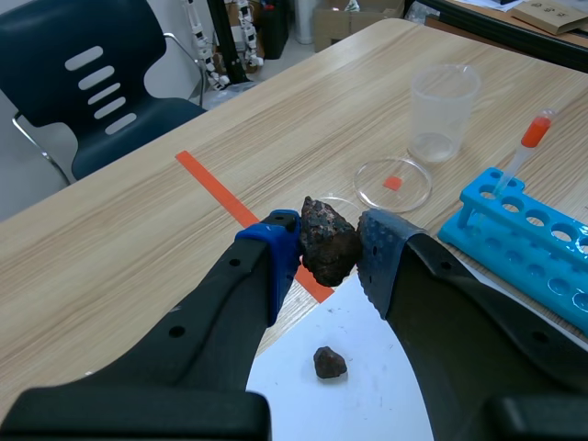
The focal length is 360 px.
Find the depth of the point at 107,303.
38.2 centimetres
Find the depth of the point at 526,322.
7.4 centimetres
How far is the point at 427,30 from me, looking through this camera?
69.2 centimetres
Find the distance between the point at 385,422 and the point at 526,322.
24.8 centimetres
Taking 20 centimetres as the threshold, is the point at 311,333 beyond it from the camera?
Yes
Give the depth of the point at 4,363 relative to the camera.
35.1 centimetres
